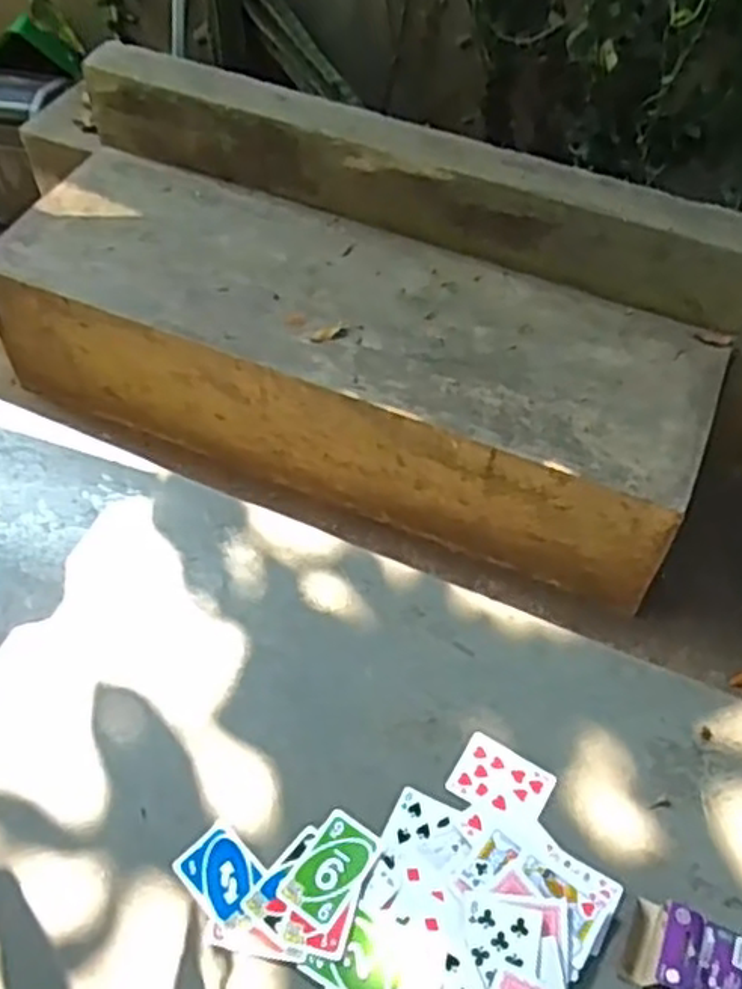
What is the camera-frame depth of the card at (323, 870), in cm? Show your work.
Opposite edges: (362, 825), (301, 916)
Real size parallel to the image plane ≈ 9.5 cm
Apparent size = √((362 − 301)² + (916 − 825)²) = 110 px
Focal length ≈ 880 px
Depth = focal length × real size / apparent size = 880 × 9.5 / 110 = 76.0 cm
